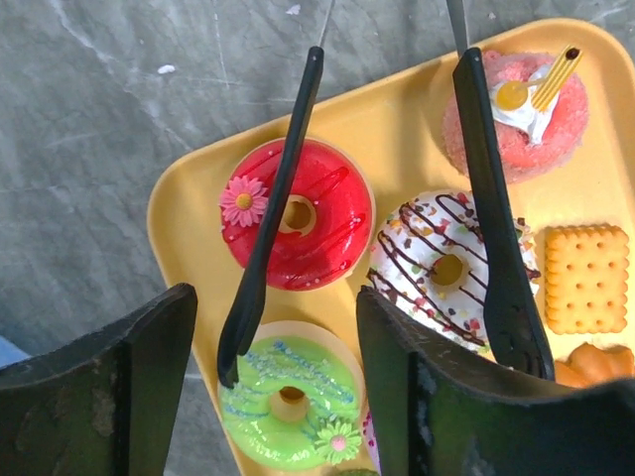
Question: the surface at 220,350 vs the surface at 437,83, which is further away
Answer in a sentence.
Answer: Checking the surface at 220,350 against the surface at 437,83, the farther from the camera turns out to be the surface at 437,83.

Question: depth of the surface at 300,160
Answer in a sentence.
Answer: The z-distance from the camera to the surface at 300,160 is 17.6 cm.

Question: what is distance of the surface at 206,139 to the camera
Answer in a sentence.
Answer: The distance between the lens and the surface at 206,139 is 20.6 cm.

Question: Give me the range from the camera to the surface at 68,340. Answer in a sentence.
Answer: The distance from the camera to the surface at 68,340 comes out to 22.2 cm.

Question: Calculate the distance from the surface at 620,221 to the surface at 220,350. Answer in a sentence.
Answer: The surface at 620,221 and the surface at 220,350 sit about 18.4 cm from each other.

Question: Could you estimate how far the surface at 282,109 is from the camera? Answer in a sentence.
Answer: The distance from the camera to the surface at 282,109 is 20.4 cm.

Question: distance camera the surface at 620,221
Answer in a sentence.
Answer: The image puts the surface at 620,221 at a depth of 20.0 cm.

